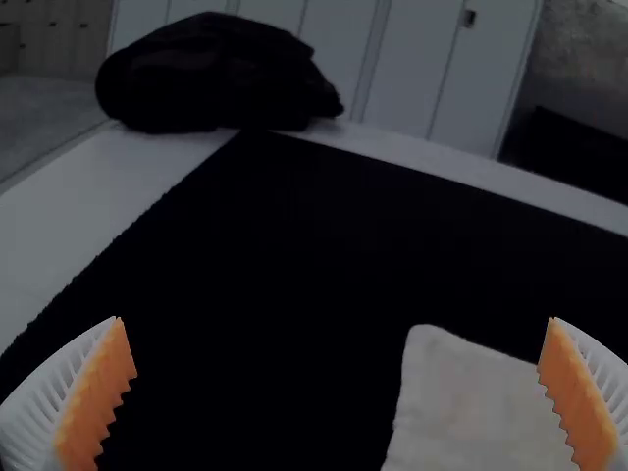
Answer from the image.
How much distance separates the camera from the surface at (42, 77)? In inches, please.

Roughly 145.5 inches

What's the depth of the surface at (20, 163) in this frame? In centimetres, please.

Roughly 221.7 centimetres

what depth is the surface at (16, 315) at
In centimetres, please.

Roughly 38.1 centimetres

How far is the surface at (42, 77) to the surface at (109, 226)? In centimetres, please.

Roughly 414.8 centimetres

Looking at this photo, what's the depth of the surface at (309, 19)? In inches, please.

Roughly 129.8 inches

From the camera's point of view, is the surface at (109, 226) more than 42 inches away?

No

